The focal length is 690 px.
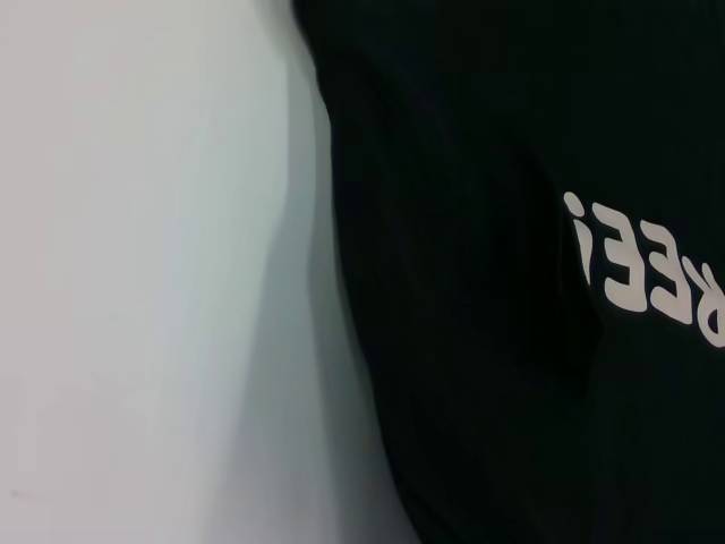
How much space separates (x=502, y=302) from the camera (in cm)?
25.1

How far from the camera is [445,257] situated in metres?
0.24

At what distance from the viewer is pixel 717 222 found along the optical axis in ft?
1.34

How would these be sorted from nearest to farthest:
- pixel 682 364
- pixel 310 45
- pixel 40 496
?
pixel 40 496
pixel 310 45
pixel 682 364

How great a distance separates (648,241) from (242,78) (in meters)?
0.23

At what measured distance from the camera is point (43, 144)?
178 mm

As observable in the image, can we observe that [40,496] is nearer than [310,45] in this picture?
Yes

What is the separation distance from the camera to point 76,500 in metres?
0.16

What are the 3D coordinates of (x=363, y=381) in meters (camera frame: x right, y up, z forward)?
(0.003, -0.033, 0.217)

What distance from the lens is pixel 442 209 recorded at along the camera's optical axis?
0.802 ft

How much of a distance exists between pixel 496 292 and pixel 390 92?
0.08m

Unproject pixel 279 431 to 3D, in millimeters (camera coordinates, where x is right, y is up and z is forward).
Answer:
(-21, -43, 193)

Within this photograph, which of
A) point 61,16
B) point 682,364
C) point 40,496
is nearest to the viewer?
point 40,496

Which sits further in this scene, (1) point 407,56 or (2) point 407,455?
(1) point 407,56

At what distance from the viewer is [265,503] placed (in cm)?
18.4

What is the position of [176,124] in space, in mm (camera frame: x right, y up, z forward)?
(-52, 45, 204)

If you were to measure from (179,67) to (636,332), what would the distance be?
228mm

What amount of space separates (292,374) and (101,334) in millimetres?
55

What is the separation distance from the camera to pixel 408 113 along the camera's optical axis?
0.25m

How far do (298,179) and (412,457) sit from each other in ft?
0.31

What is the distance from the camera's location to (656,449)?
29.7 cm

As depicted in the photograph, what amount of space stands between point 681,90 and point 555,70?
0.440 ft

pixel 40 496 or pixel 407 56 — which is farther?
pixel 407 56
